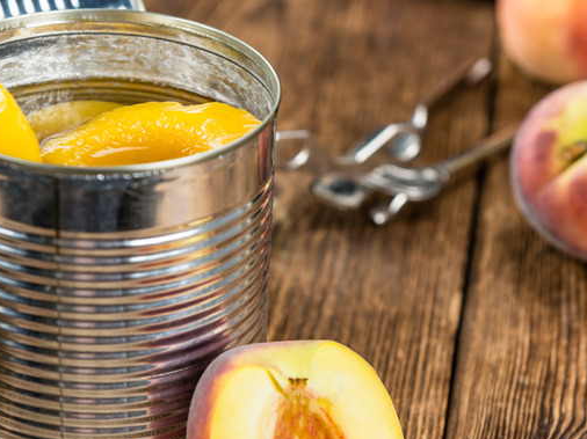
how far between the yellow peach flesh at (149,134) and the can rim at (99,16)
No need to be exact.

Close to 38 millimetres.

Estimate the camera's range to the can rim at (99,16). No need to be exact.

426 millimetres from the camera.

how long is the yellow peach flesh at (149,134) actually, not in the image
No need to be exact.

58 millimetres end to end.

